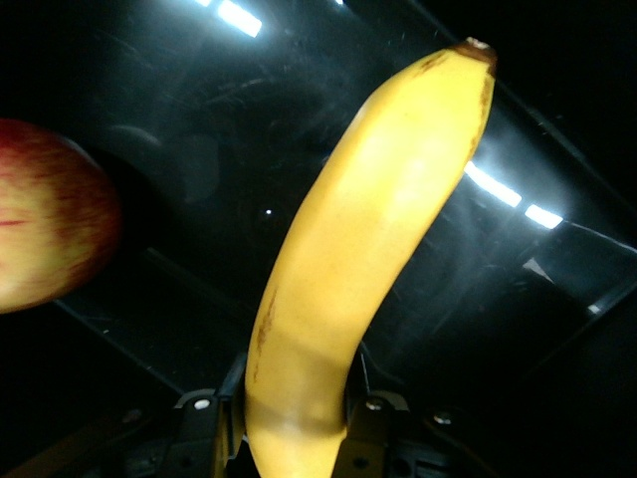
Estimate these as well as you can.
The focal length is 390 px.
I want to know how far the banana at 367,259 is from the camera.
About 106 mm.

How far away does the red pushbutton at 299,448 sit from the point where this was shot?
Not in the image.

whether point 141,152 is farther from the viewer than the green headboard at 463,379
Not in view.

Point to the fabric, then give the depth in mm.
No fabric in view.

